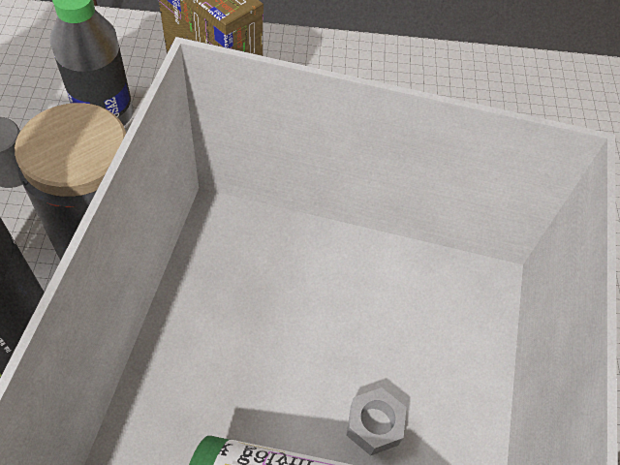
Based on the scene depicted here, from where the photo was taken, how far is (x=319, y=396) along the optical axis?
50.8cm

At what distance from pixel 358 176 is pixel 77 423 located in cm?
27.0

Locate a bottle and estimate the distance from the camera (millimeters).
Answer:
(90, 58), 556 millimeters

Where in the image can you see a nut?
[387,407]

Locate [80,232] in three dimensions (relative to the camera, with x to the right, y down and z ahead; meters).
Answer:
(-0.127, 0.000, 0.377)

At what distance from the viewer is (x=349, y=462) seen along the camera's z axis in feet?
1.585

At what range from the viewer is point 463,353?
534 millimetres

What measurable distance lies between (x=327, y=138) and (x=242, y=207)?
0.407 feet

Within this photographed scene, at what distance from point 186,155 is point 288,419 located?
219 millimetres

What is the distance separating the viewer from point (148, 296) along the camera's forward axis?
1.733 ft

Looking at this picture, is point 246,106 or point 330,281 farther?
point 330,281

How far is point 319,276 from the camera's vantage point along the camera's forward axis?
562 mm

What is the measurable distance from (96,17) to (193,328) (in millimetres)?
263

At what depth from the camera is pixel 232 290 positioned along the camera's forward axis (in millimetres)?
550

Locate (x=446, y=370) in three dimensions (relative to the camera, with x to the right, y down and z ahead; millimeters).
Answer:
(106, 107, 525)

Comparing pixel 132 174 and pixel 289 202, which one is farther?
pixel 289 202

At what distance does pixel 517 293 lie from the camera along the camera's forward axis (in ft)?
1.856

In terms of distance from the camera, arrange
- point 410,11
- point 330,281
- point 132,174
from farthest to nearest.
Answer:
point 410,11 > point 330,281 > point 132,174

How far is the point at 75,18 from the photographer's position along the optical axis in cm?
53.5
